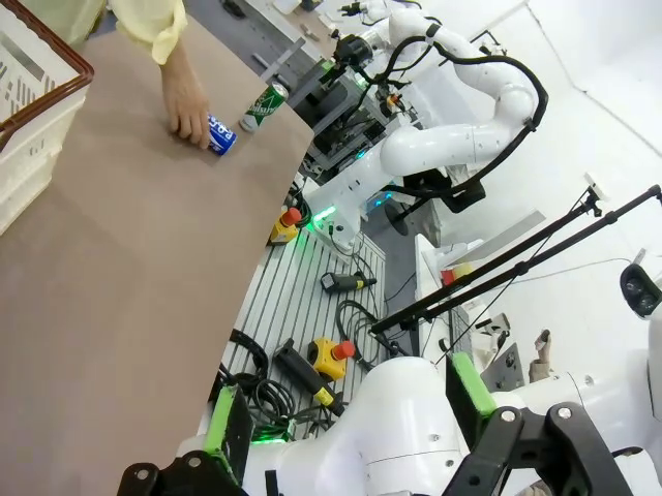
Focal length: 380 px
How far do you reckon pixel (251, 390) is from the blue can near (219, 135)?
520 mm
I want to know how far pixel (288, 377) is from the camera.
742 mm
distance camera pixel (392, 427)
366 mm
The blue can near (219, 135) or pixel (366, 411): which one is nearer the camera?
pixel (366, 411)
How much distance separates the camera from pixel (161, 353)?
479 mm
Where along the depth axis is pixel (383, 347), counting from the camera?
1018 mm
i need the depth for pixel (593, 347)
1454 mm
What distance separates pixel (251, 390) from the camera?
648 mm
